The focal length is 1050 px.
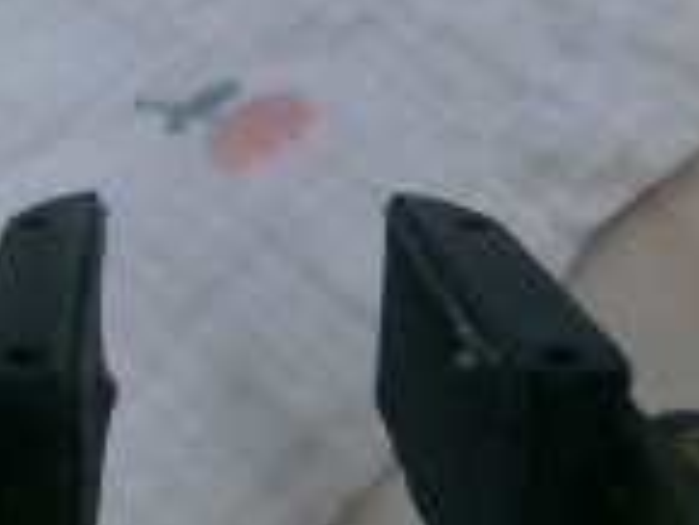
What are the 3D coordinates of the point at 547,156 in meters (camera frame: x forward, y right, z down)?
(0.168, 0.029, -0.016)

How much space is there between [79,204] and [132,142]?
0.227 ft

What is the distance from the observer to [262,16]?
17.8 cm

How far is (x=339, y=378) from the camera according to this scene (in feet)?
0.489

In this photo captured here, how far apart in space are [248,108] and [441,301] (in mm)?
91

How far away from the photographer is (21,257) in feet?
0.284

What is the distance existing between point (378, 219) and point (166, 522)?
0.179 feet

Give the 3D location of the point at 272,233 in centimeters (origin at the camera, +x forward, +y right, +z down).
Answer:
(15.9, -1.2, -0.4)

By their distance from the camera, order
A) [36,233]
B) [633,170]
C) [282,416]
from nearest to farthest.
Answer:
[36,233]
[282,416]
[633,170]

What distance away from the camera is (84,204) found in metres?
0.097

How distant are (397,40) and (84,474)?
0.117 meters

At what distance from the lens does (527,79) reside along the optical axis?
17.4cm

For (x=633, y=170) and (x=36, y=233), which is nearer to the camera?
(x=36, y=233)

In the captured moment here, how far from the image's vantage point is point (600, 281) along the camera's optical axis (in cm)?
15.8

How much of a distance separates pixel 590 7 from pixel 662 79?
1.7 cm

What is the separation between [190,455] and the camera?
14.2 centimetres

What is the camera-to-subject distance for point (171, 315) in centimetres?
15.1

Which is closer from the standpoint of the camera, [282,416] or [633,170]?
[282,416]

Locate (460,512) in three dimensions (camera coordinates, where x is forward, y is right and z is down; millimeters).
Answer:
(83, 8, 19)

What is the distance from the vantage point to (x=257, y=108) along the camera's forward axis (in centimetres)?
16.9

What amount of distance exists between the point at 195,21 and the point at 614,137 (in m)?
0.070

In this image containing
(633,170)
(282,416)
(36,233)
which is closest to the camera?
(36,233)
